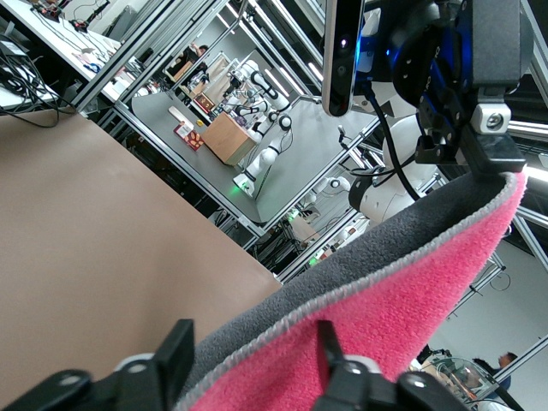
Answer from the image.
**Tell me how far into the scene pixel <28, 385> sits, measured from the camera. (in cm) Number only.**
44.5

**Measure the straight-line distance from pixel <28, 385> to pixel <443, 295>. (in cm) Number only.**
53.9

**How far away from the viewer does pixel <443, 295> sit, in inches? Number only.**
6.5

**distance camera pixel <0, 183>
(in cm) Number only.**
68.5

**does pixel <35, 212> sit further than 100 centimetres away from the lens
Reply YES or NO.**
NO

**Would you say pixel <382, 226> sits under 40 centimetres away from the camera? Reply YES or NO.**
YES

